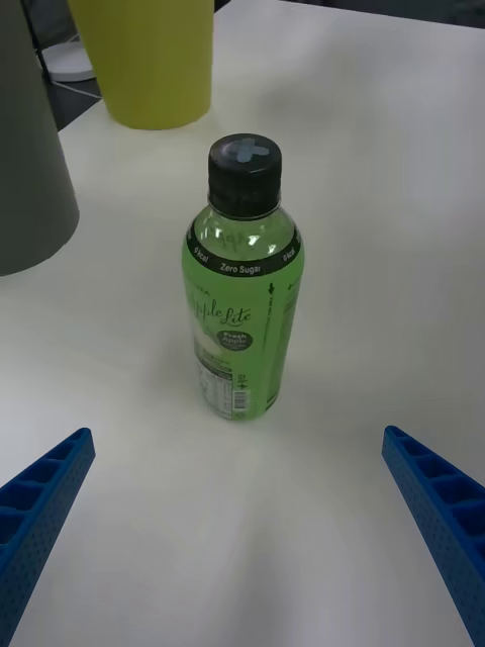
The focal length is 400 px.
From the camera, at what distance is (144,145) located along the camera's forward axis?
0.545 metres

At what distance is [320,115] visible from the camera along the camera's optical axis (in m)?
0.596

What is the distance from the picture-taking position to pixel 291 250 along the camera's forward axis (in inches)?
7.34

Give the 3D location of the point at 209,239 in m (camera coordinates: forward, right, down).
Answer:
(0.181, -0.014, -0.039)

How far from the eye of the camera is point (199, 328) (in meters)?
0.223

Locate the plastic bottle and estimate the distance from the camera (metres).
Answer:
[240, 293], 0.185 metres

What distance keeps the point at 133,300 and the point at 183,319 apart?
5.5 cm

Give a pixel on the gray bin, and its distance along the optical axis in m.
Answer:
(25, 152), 0.335 m

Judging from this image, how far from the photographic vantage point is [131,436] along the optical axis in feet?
0.993

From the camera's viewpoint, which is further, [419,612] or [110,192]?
[110,192]

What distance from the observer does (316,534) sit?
0.263 m

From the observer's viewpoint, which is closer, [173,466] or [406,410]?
[173,466]

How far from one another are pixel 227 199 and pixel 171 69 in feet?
1.479

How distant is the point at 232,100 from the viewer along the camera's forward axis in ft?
2.044

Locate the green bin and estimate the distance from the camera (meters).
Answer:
(147, 57), 0.486 meters

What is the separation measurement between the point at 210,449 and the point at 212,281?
160 mm

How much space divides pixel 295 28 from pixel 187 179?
55.8cm

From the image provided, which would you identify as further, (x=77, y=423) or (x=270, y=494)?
(x=77, y=423)

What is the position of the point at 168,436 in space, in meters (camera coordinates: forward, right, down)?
(0.303, -0.055, 0.085)

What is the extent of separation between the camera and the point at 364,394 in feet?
1.062
